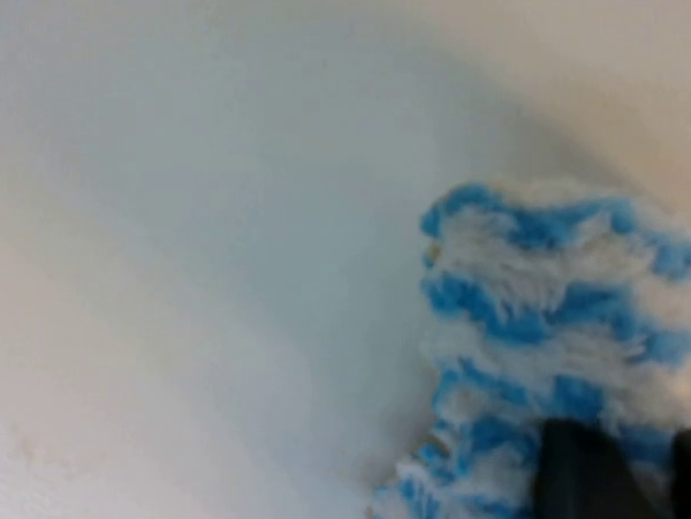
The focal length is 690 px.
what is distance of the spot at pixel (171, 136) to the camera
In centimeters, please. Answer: roughly 15.5 cm
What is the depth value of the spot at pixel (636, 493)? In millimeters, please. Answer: roughly 88 mm
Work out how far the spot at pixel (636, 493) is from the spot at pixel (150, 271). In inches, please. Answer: roughly 4.4 in
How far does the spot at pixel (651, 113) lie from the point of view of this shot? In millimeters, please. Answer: roughly 146 mm
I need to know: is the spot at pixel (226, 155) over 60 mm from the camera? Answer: yep
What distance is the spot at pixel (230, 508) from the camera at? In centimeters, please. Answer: roughly 16.4 cm
